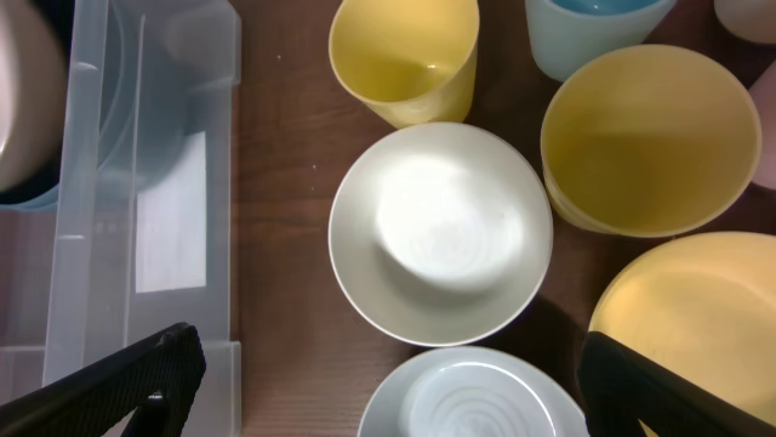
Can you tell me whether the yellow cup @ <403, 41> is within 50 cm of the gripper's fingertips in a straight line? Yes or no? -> Yes.
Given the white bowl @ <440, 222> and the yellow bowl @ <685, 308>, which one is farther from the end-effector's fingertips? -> The yellow bowl.
